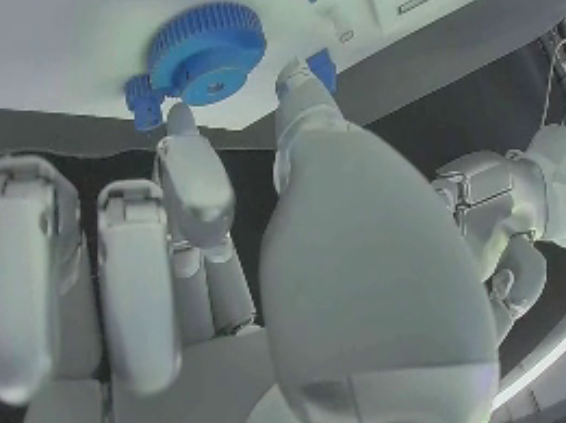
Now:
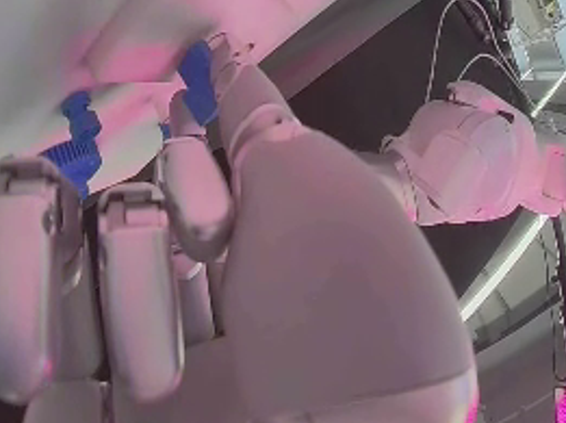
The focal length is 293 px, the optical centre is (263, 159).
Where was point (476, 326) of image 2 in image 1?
[502, 419]
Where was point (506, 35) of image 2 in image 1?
out of view
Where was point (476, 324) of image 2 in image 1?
[502, 417]
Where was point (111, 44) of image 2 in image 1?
out of view
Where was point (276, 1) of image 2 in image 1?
out of view
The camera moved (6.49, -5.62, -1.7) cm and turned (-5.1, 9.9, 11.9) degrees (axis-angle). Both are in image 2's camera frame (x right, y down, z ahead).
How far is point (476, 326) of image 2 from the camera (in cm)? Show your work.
In image 1: (502, 419)
Lens distortion: too large to triangulate
Depth by eye: about 258.0 cm
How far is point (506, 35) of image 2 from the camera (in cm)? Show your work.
In image 1: out of view, so can't triangulate
Depth by eye: about 52.4 cm
